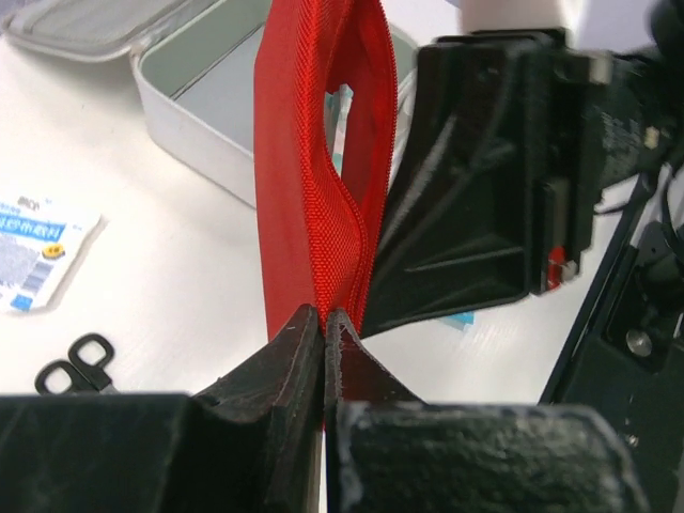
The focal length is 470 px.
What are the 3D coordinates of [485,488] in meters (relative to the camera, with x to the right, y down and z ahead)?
(0.009, 0.015, 0.029)

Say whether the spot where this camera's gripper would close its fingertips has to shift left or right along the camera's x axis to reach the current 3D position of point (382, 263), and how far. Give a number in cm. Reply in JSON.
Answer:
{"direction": "right", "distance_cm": 2.0}

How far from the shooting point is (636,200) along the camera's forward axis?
59.1 centimetres

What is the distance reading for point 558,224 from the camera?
17.8 centimetres

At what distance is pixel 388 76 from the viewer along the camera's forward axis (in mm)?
152

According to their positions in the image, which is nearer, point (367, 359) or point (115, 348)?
point (367, 359)

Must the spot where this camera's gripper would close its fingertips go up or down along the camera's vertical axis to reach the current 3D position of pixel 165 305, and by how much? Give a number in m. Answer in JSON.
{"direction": "down", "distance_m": 0.026}

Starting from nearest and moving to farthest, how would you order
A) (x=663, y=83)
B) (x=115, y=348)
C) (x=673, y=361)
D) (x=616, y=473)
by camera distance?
(x=616, y=473) → (x=663, y=83) → (x=115, y=348) → (x=673, y=361)

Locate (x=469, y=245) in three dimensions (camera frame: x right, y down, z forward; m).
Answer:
(0.051, -0.004, 0.186)

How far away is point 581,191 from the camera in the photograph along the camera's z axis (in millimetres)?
170

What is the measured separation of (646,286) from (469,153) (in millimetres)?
470

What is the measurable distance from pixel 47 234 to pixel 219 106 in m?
0.227

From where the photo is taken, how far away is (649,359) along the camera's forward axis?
1.613 ft

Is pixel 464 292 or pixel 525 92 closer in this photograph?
pixel 525 92

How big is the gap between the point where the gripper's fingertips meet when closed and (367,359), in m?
0.054

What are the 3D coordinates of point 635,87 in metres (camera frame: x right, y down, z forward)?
(0.118, -0.068, 0.186)

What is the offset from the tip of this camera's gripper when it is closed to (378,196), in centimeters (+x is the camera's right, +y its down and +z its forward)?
(1.8, -3.9, 0.9)

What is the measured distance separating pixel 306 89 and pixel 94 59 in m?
0.401

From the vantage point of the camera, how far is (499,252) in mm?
186

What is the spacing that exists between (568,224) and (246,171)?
1.042 feet

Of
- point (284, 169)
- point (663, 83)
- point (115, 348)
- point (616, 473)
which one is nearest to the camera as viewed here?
point (616, 473)

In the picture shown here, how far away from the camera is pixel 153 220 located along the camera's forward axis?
45.5cm

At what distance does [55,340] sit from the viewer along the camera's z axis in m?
0.388

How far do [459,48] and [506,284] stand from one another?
9.5 centimetres

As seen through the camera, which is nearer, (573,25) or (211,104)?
(573,25)

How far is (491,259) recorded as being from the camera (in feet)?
0.613

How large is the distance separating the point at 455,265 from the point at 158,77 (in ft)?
1.358
